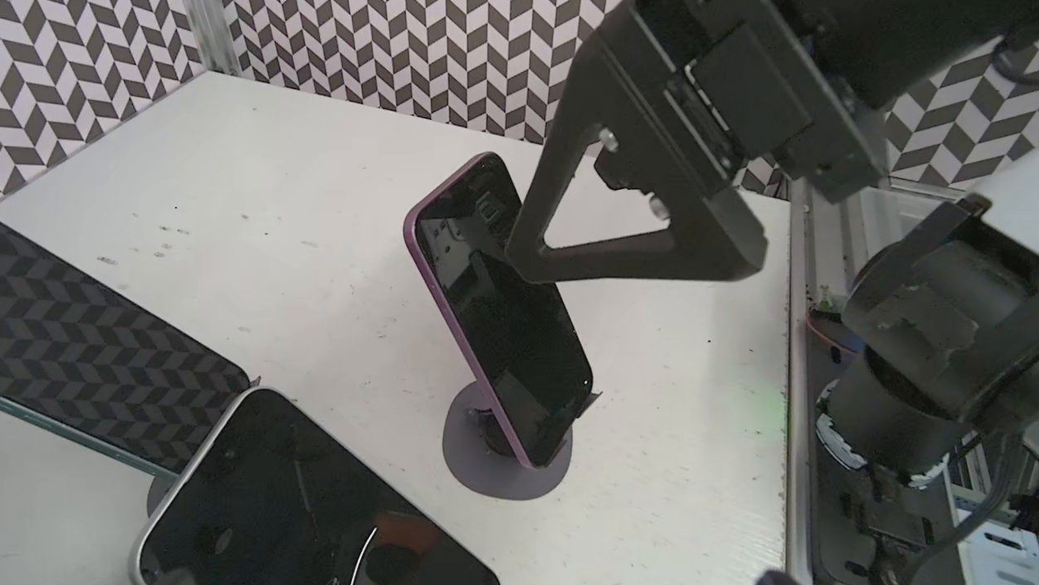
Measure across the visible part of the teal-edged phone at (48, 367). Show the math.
Real span ~ 6.5 cm
Edges: (20, 416), (100, 282)
Span in the image = sqrt((100 - 20)**2 + (416 - 282)**2) = 156 px
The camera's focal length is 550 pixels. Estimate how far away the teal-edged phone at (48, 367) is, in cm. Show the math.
Distance = focal length * real span / span in the image = 550 * 6.5 / 156 = 22.9 cm
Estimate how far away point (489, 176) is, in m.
0.273
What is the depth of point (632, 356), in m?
0.399
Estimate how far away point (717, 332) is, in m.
0.412
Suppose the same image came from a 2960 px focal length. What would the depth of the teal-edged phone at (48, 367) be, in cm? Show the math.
Distance = focal length * real span / span in the image = 2960 * 6.5 / 156 = 123.3 cm
